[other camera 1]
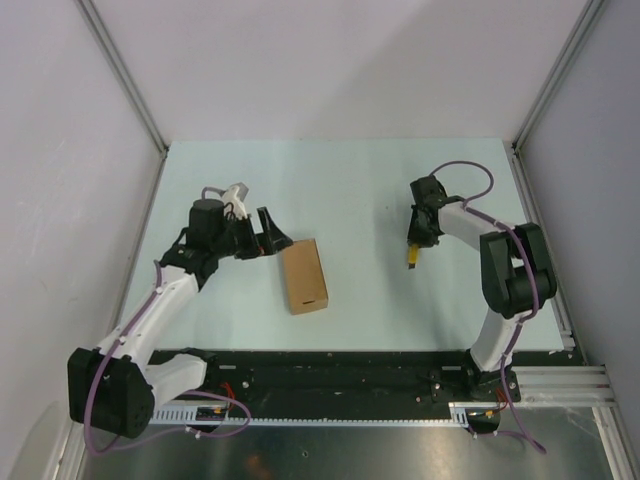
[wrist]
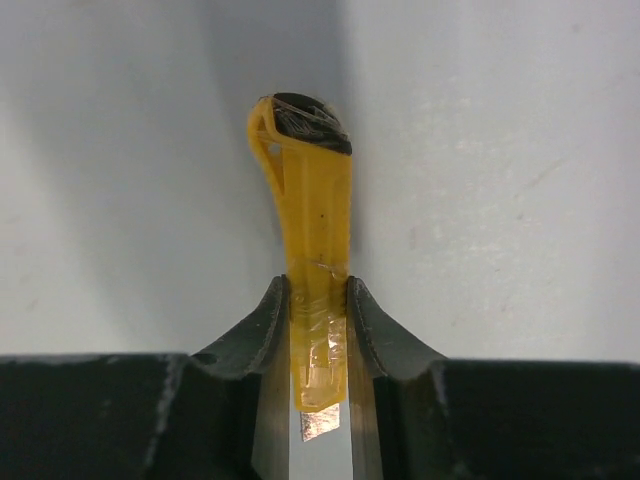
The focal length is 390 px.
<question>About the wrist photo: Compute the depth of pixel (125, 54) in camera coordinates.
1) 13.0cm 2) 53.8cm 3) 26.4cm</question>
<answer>1</answer>
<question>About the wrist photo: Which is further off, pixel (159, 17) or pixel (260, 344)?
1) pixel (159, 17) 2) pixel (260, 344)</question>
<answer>1</answer>
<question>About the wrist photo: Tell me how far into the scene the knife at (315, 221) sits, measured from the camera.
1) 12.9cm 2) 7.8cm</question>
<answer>1</answer>
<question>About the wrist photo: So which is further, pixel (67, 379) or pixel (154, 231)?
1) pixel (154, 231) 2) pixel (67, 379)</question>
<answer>1</answer>
